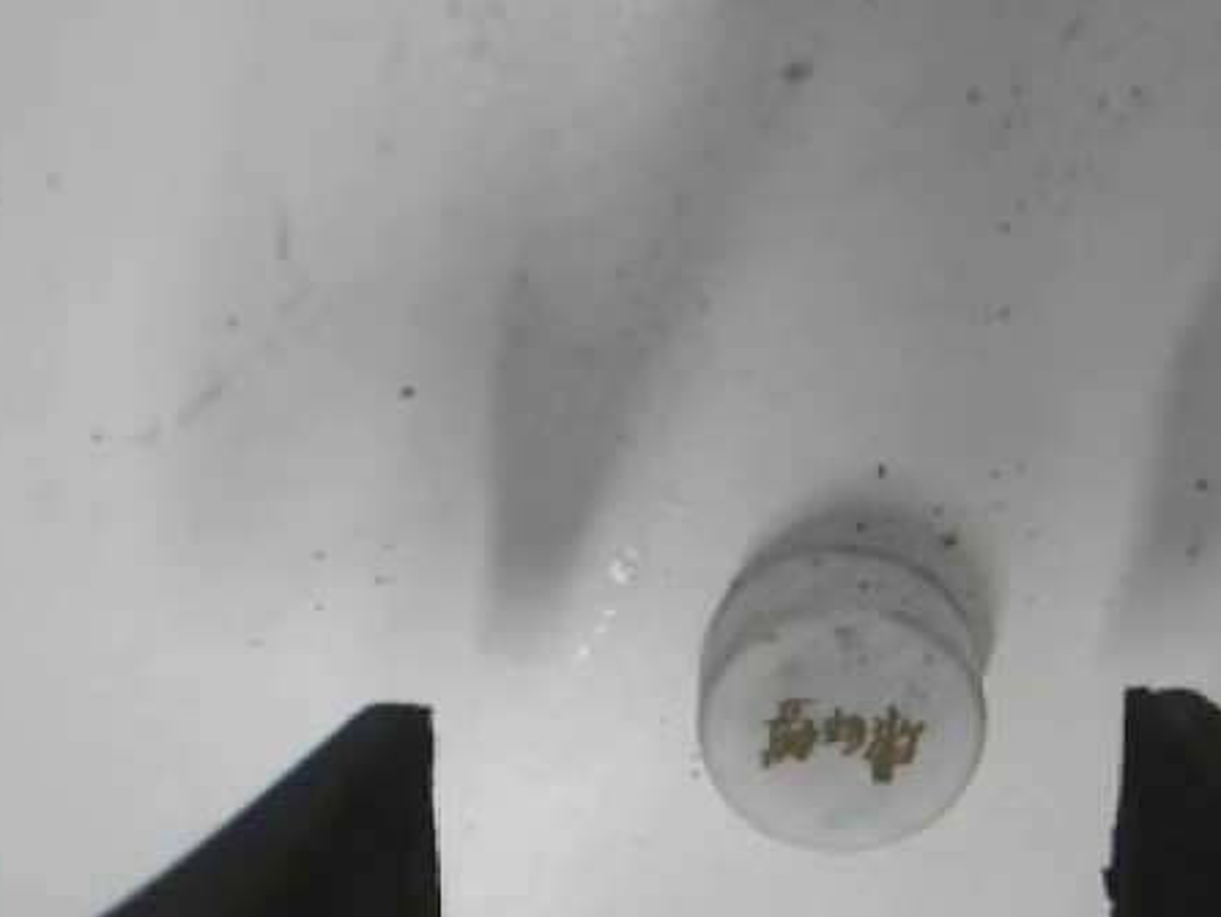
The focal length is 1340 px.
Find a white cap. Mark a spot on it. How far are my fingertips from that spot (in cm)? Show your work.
Where the fingertips would meet: pixel (784, 798), depth ≈ 12.1 cm
White cap: pixel (841, 704), depth ≈ 12.9 cm
Ahead = object depth - fingertip depth = 12.9 - 12.1 = 0.8 cm
Right of the fingertips ≈ 0.5 cm
Down from the fingertips ≈ -0.7 cm
Total distance = √(ahead² + right² + down²) = √(0.8² + 0.5² + (-0.7)²) = 1.2 cm
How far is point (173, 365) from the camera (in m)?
0.13
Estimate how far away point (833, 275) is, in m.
0.12
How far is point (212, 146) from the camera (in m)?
0.12
